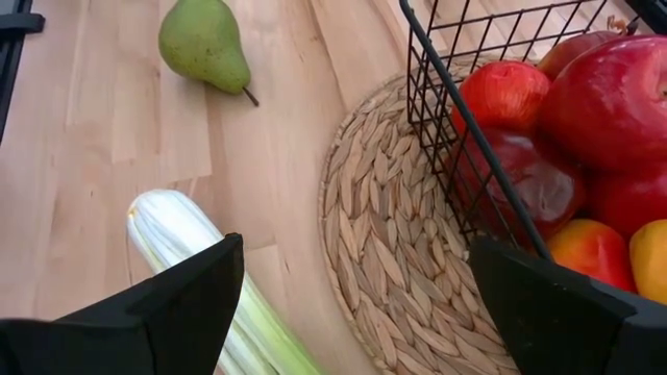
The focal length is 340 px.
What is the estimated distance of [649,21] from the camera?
0.405m

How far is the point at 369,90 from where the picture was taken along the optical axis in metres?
0.355

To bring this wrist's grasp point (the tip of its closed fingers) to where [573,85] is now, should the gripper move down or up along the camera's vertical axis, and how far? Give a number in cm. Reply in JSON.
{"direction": "up", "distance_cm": 8.3}

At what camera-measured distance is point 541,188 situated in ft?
0.693

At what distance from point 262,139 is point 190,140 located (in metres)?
0.069

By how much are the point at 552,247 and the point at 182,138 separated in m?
0.317

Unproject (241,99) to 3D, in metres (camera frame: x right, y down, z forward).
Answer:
(-0.091, -0.092, 0.347)

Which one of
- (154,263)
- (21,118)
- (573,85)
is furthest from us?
(21,118)

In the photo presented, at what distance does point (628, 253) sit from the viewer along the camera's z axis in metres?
0.210

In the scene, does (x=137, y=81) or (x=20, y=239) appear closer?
(x=20, y=239)

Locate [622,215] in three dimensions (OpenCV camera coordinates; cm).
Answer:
(19.7, 1.7, 22.7)

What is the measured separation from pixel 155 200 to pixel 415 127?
0.232m

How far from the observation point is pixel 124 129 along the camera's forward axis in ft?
1.080

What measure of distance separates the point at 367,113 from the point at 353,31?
0.127m

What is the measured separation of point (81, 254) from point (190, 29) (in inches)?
8.36

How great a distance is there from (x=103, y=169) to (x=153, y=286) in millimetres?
297

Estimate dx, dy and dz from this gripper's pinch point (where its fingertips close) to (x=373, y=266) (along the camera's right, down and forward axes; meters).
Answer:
(0.023, 0.040, 0.152)

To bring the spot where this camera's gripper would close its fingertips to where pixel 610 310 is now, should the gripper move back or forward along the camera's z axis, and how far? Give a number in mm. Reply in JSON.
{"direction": "back", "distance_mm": 48}

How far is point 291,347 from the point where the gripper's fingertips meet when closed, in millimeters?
138

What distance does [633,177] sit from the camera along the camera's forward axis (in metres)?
0.221

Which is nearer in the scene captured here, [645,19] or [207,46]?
[207,46]

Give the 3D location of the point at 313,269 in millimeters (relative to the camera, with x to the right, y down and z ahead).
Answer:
(-14, 64, 272)

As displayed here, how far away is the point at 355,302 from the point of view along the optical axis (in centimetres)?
25.1

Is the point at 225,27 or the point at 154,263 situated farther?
the point at 225,27

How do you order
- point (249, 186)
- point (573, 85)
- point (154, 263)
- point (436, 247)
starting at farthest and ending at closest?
point (249, 186) → point (436, 247) → point (154, 263) → point (573, 85)

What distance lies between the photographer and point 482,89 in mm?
258

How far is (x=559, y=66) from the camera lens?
26.5 cm
